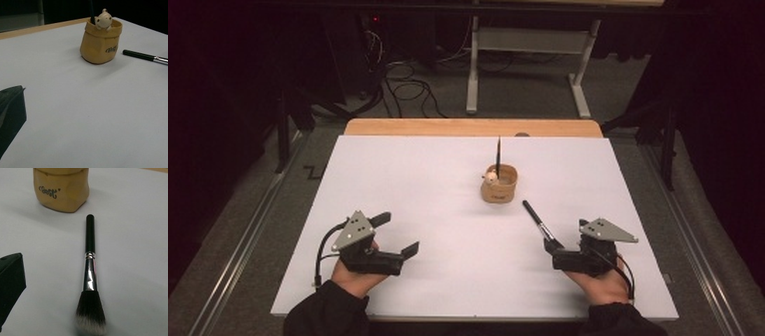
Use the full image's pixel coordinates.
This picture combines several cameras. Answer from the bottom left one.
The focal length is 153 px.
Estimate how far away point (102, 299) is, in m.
0.141
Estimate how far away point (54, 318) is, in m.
0.130
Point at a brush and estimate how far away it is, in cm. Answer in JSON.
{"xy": [89, 269], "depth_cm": 15.2}
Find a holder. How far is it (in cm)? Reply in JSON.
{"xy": [61, 191], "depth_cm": 20.5}
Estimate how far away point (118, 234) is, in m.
0.200
